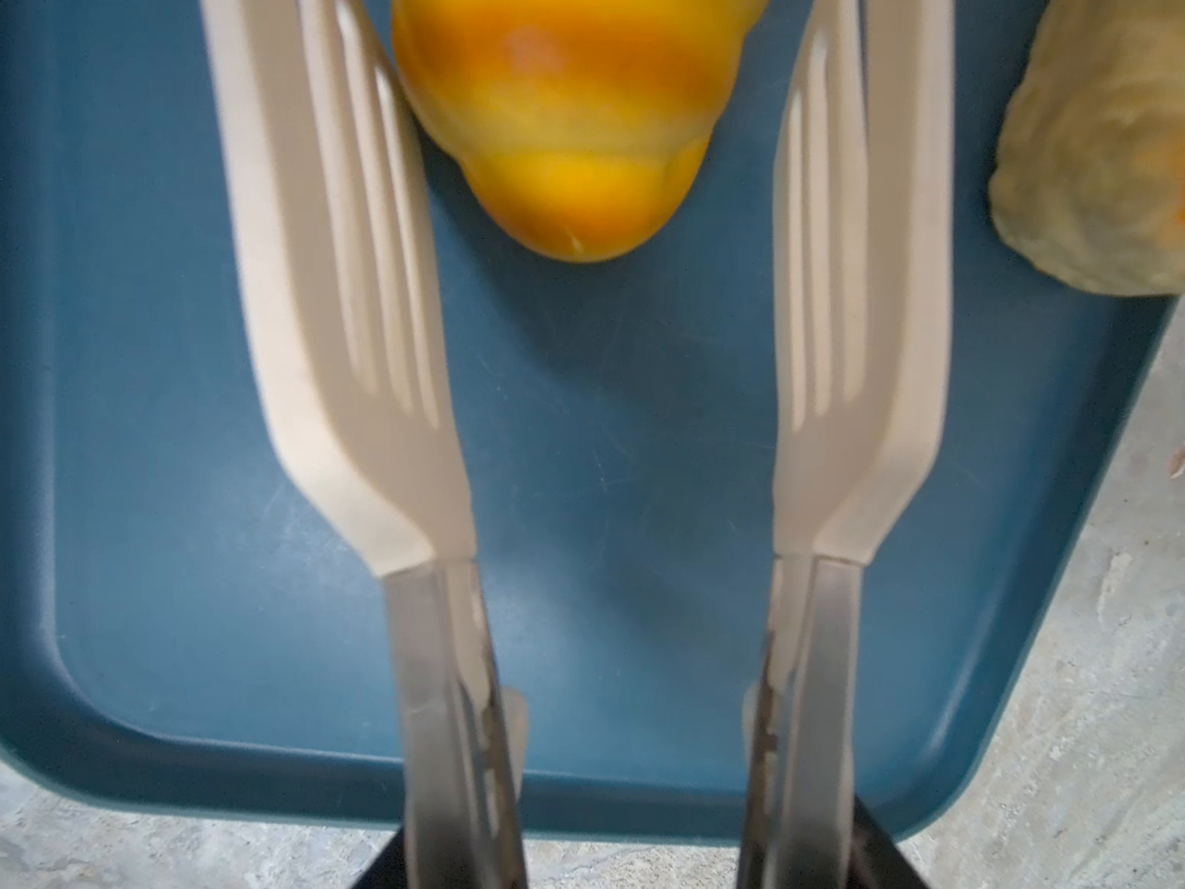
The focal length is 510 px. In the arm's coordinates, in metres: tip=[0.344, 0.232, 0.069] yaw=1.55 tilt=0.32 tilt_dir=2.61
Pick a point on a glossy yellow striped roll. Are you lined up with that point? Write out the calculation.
Glossy yellow striped roll: at (565, 117)
Spot straight below the gripper: (596, 633)
Gap right in the picture ~ -0.008 m
Gap up in the picture ~ 0.102 m
Picture right, in the arm's axes = (cos(yaw), sin(yaw)) = (cos(1.55), sin(1.55)) = (0.021, 1.000)
Picture up, in the arm's axes = (-sin(yaw), cos(yaw)) = (-1.000, 0.021)
Move = gap right * picture right + gap up * picture up = -0.008 * (0.021, 1.000) + 0.102 * (-1.000, 0.021) = (-0.102, -0.006) m
Target = tip + move = (0.344, 0.232) + (-0.102, -0.006) = (0.242, 0.226) m
Distance to move = sqrt((-0.102)**2 + (-0.006)**2) = 0.102 m
Lined up (within 0.02 m)? 0.102 >= 0.02, so no
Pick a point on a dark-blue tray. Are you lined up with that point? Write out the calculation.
Dark-blue tray: at (166, 533)
Spot straight below the gripper: (596, 633)
Gap right in the picture ~ -0.099 m
Gap up in the picture ~ 0.033 m
Picture right, in the arm's axes = (cos(yaw), sin(yaw)) = (cos(1.55), sin(1.55)) = (0.021, 1.000)
Picture up, in the arm's axes = (-sin(yaw), cos(yaw)) = (-1.000, 0.021)
Move = gap right * picture right + gap up * picture up = -0.099 * (0.021, 1.000) + 0.033 * (-1.000, 0.021) = (-0.035, -0.098) m
Target = tip + move = (0.344, 0.232) + (-0.035, -0.098) = (0.309, 0.134) m
Distance to move = sqrt((-0.035)**2 + (-0.098)**2) = 0.104 m
Lined up (within 0.02 m)? 0.104 >= 0.02, so no
